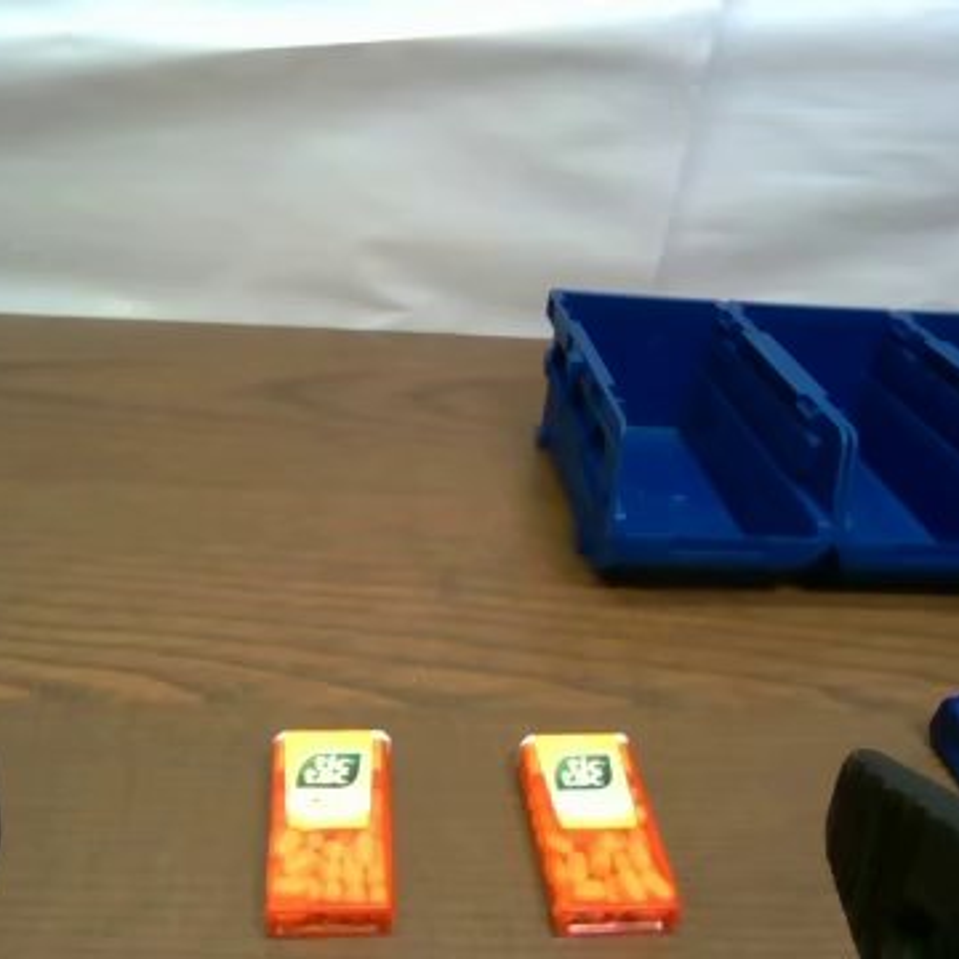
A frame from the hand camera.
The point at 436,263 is 5.3 cm above the table.
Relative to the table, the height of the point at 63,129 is 12.2 cm.
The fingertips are 15.9 cm off the table.
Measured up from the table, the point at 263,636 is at 0.0 cm.
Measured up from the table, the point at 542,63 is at 17.7 cm.
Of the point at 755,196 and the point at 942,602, the point at 942,602 is lower.
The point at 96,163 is 10.4 cm above the table.
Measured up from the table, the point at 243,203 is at 8.5 cm.
